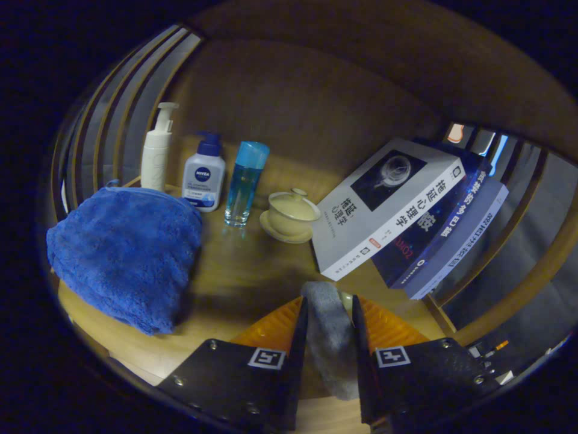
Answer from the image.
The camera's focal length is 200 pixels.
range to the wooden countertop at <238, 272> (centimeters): 21.9
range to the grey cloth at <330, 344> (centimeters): 9.4
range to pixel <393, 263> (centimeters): 26.4
